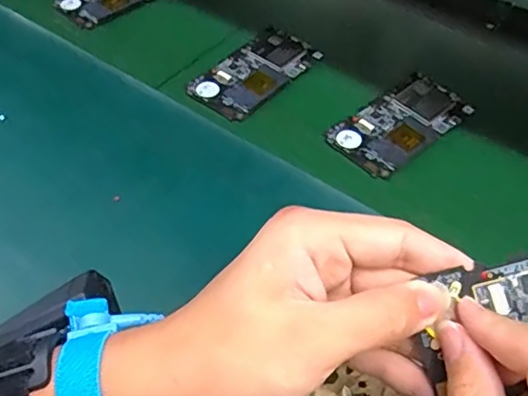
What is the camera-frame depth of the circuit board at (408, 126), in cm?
46.6
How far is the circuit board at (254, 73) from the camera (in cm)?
50.7
